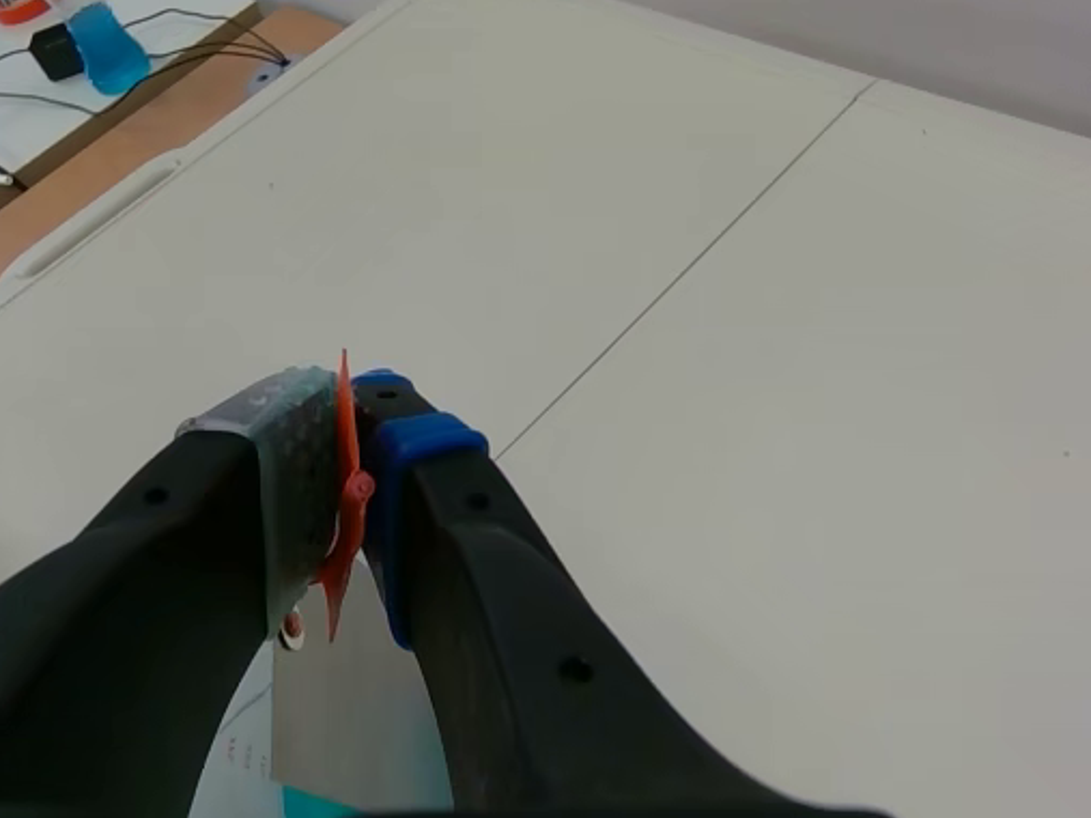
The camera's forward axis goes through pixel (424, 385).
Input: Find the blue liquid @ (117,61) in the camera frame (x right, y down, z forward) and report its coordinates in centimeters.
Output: (-33.5, -35.5, 91.8)
